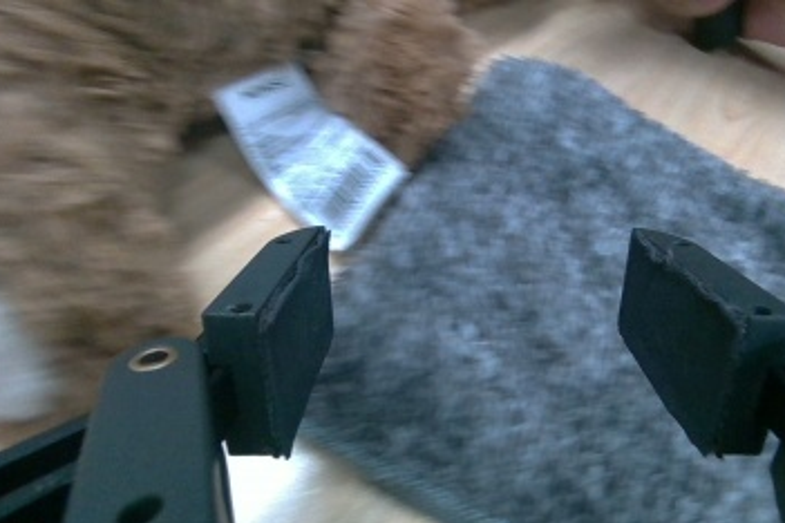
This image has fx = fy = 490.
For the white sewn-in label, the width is 1.4 inches.
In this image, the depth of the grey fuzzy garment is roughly 5.6 inches.
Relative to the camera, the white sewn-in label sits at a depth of 6.8 inches.
